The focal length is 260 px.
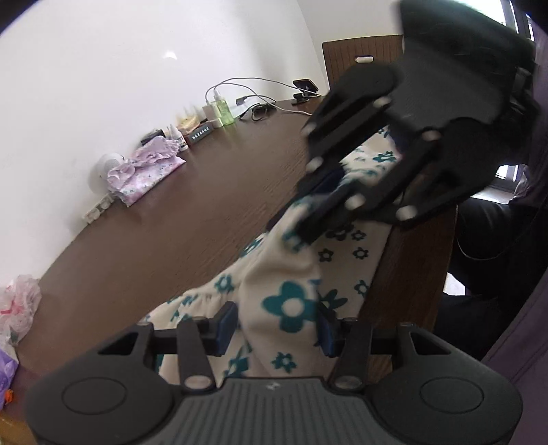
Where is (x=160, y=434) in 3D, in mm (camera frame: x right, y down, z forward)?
(-23, 39, 37)

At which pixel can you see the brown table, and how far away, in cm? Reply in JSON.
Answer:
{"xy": [171, 219], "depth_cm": 39.3}

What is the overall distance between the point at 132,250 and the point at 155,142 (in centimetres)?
32.3

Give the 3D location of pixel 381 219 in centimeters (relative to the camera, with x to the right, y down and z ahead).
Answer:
(5.2, -1.0, 11.5)

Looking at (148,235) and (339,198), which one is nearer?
(339,198)

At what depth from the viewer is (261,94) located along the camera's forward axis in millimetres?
992

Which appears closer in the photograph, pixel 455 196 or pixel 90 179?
pixel 455 196

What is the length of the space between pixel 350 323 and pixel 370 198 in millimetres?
59

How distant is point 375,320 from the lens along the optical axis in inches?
6.62

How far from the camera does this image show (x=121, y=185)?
19.84 inches

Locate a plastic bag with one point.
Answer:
[17,308]

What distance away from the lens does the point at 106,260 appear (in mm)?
387

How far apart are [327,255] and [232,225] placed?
0.14m

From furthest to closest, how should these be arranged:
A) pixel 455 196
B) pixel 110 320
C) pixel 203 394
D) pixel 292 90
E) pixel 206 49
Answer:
pixel 292 90 → pixel 206 49 → pixel 110 320 → pixel 455 196 → pixel 203 394

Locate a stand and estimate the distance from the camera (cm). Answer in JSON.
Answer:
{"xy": [305, 87], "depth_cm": 69.8}

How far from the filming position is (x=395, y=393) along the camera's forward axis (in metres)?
0.05

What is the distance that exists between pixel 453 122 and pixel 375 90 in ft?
0.17

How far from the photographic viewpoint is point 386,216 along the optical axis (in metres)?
0.11

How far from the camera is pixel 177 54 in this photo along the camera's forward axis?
0.66 metres

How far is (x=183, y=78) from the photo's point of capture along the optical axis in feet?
2.36

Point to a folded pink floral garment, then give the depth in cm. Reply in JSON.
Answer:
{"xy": [144, 171], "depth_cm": 54.6}
